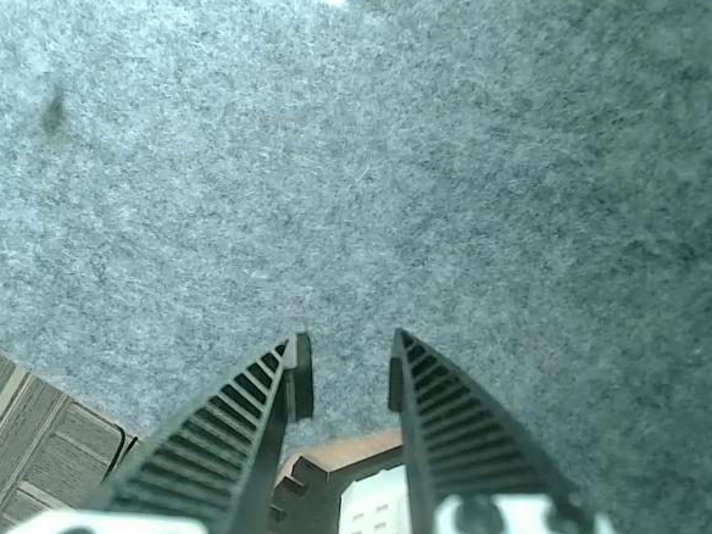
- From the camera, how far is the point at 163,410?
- 23.5 centimetres
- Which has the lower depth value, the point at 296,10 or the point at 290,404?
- The point at 290,404
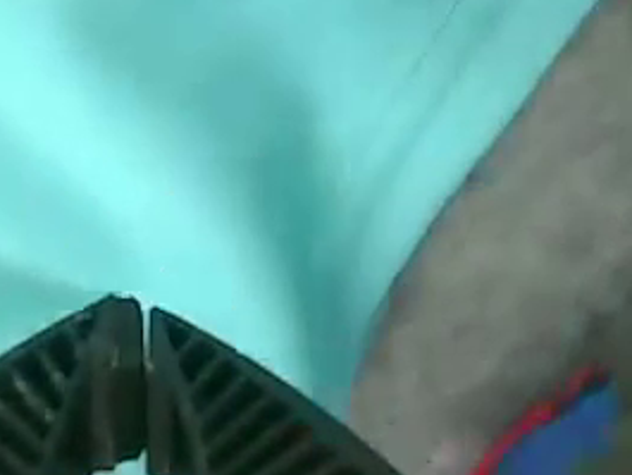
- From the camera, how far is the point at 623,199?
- 19.6 centimetres
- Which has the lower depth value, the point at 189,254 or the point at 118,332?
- The point at 118,332
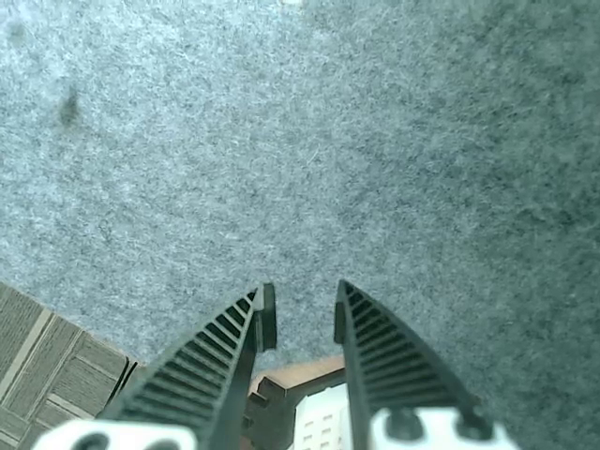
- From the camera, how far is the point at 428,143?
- 19.7 centimetres
